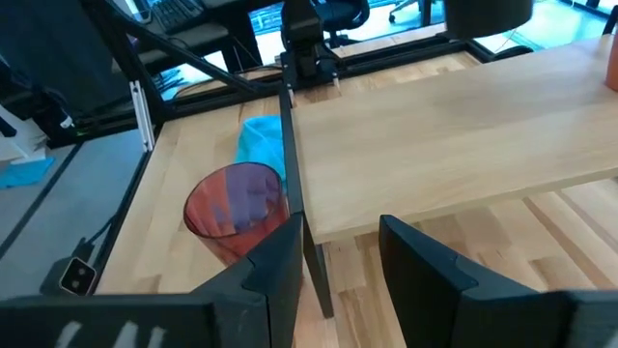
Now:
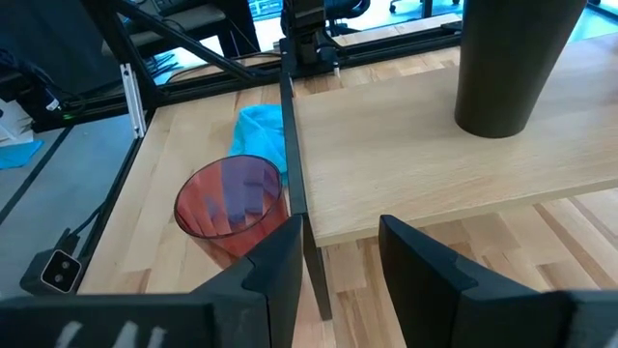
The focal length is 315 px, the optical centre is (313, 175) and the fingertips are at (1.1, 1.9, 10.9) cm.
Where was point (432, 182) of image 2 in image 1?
[424, 180]
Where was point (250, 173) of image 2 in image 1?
[252, 178]
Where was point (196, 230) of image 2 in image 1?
[203, 231]
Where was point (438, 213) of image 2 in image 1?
[433, 208]
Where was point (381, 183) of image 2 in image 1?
[377, 182]
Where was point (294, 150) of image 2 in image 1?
[293, 156]
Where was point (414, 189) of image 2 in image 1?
[408, 187]
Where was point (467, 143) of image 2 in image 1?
[459, 143]
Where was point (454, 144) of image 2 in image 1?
[446, 144]
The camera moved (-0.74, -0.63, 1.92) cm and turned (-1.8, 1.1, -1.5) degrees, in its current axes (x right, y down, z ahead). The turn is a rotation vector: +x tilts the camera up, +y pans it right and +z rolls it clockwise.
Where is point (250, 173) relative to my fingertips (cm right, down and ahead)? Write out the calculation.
In image 1: (252, 178)
Lens distortion: small
With the camera's turn undone = (252, 178) rotated by (1.8, -1.1, 1.5) degrees = (246, 166)
Parallax in y = 166 - 173 = -7 px, too small to triangulate
Depth by eye ≈ 29.6 cm
Right of the camera = (x - centre x) × depth / focal length = (250 - 313) × 29.6 / 315 = -5.9 cm
Down from the camera = (y - centre y) × depth / focal length = (173 - 175) × 29.6 / 315 = -0.2 cm
Offset = (right, down, depth) - fingertips = (-5.9, -0.2, 29.6) - (1.1, 1.9, 10.9) = (-7.0, -2.1, 18.7) cm
Between the fingers? no
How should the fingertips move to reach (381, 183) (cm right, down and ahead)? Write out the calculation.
In image 1: (377, 182)
Lens distortion: small, but the shift is too small to rely on once the turn is undone
Depth by eye ≈ 25.4 cm
Right of the camera = (x - centre x) × depth / focal length = (381 - 313) × 25.4 / 315 = 5.5 cm
Down from the camera = (y - centre y) × depth / focal length = (183 - 175) × 25.4 / 315 = 0.6 cm
Offset = (right, down, depth) - fingertips = (5.5, 0.6, 25.4) - (1.1, 1.9, 10.9) = (4.4, -1.3, 14.5) cm
Between the fingers? no
